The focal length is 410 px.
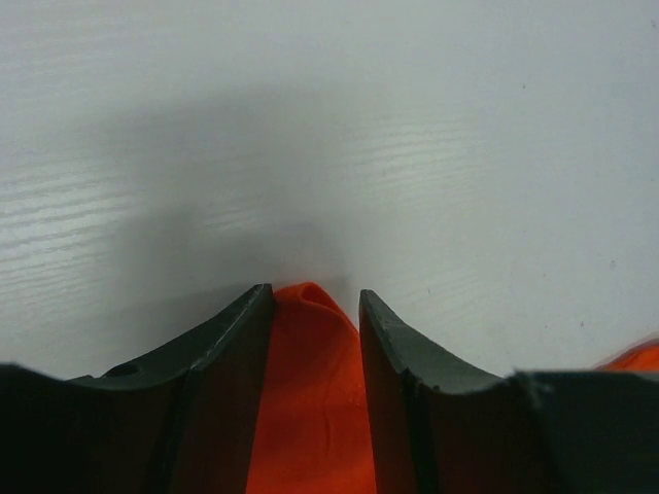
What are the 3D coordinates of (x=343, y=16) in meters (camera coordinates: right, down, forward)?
(0.006, -0.088, 0.151)

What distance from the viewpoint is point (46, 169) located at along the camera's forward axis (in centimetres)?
12.3

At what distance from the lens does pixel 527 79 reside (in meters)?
0.188

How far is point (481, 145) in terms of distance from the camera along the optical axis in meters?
0.182

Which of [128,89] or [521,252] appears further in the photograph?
[521,252]

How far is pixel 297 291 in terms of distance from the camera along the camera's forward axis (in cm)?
15.1

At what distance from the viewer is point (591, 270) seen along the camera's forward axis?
0.220 meters

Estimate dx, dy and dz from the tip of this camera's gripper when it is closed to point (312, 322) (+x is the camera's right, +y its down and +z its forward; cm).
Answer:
(-0.1, 1.0, 0.4)

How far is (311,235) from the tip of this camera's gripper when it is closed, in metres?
0.025

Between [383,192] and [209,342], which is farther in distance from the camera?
[383,192]

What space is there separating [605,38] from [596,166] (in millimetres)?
64

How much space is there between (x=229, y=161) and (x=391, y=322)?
8.1 centimetres

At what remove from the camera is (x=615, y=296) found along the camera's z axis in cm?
23.0

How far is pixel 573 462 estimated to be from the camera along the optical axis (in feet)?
0.094

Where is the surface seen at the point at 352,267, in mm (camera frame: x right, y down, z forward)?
(10, 6, 166)

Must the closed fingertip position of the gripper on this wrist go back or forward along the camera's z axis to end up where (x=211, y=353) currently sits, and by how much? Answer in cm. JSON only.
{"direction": "back", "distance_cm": 6.5}

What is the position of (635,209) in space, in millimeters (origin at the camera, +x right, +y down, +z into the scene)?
(176, -24, 228)

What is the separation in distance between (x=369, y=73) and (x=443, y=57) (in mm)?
37

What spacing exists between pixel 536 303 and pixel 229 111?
175 millimetres

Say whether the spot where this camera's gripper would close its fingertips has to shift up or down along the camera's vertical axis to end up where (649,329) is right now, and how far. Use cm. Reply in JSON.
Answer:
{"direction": "down", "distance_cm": 3.1}

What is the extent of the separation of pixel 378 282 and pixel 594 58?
0.162 metres

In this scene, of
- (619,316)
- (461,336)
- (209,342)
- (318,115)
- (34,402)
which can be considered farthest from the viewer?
(619,316)

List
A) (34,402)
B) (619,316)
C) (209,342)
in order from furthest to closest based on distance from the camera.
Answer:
(619,316) → (209,342) → (34,402)

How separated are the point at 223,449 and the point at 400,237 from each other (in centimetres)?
11.2

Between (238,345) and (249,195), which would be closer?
(238,345)

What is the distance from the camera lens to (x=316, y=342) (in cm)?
15.5

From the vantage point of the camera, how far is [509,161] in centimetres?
18.9
